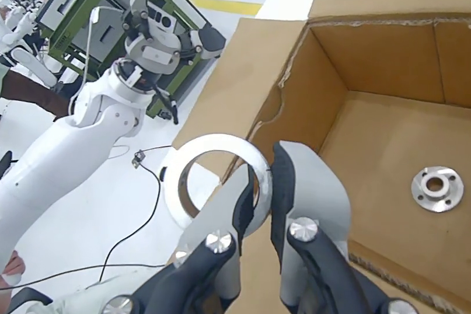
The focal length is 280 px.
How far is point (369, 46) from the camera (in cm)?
32.9
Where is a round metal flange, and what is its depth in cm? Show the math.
Position in the image: (438, 187)
Opposite edges: (411, 189), (463, 189)
Size in pixels = 463 - 411 = 52 px
Physical size ≈ 5.8 cm
Distance from the camera = focal length * physical size / size in pixels = 280 * 5.8 / 52 = 31.2 cm
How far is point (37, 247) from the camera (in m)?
2.422
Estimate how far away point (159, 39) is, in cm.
38.8
